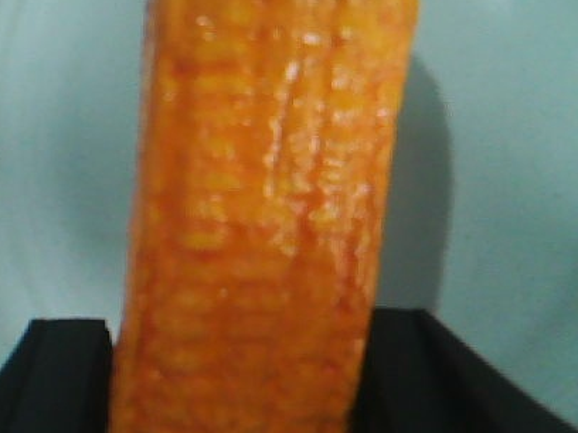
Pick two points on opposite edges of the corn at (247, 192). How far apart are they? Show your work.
Actual size: about 3.4 cm
Edge pixels: (139, 182), (384, 206)
Apparent size = sqrt((384 - 139)^2 + (206 - 182)^2) = 246 px
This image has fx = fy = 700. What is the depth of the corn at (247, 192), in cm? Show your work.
Depth = focal length * actual size / apparent size = 700 * 3.4 / 246 = 9.7 cm
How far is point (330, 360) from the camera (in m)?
0.097
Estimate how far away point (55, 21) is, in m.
0.180
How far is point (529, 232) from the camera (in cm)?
15.0
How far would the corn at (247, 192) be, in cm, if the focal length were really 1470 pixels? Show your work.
Depth = focal length * actual size / apparent size = 1470 * 3.4 / 246 = 20.3 cm
